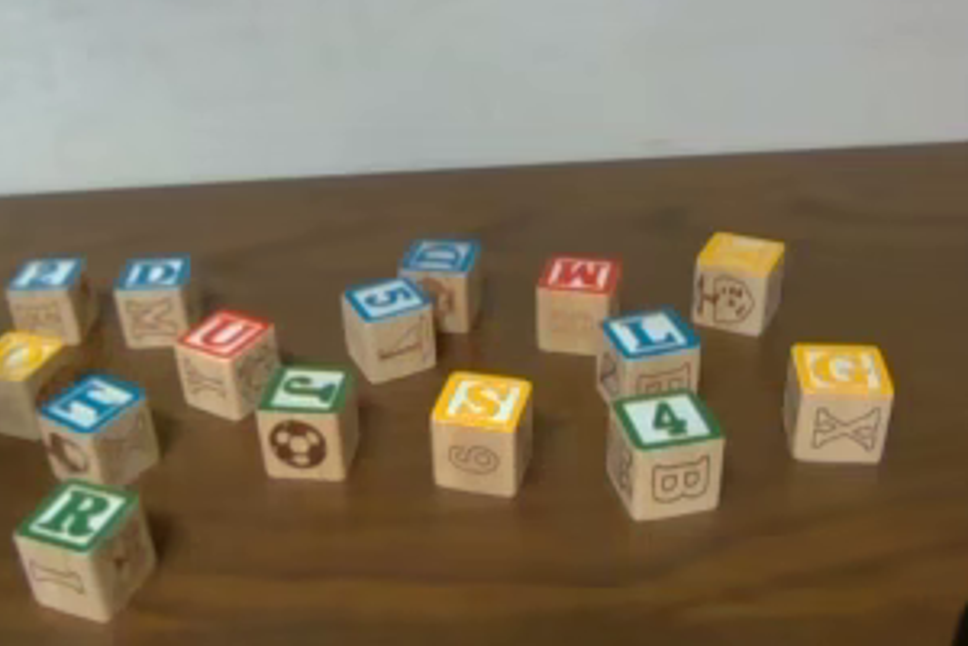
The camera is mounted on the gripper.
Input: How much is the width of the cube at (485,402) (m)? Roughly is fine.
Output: 0.03 m, roughly.
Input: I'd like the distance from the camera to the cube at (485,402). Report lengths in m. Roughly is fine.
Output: Estimated at 0.36 m.
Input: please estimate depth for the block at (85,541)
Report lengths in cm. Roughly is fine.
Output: Depth: 32 cm.
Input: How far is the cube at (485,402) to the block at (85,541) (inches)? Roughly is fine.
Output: approx 5 in
